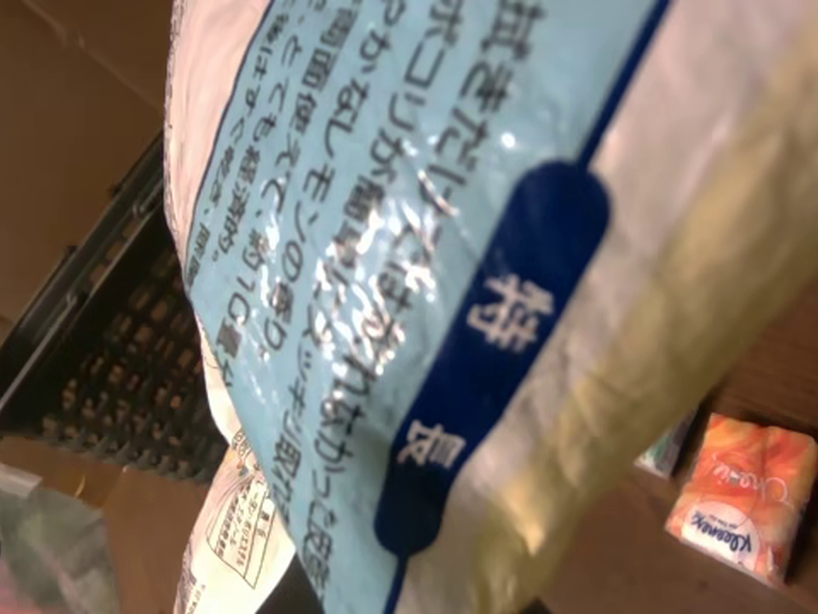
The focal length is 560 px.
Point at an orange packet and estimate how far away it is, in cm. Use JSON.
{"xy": [735, 517], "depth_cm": 27.4}
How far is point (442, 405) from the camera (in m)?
0.060
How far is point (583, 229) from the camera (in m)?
0.054
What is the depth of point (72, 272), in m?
0.696
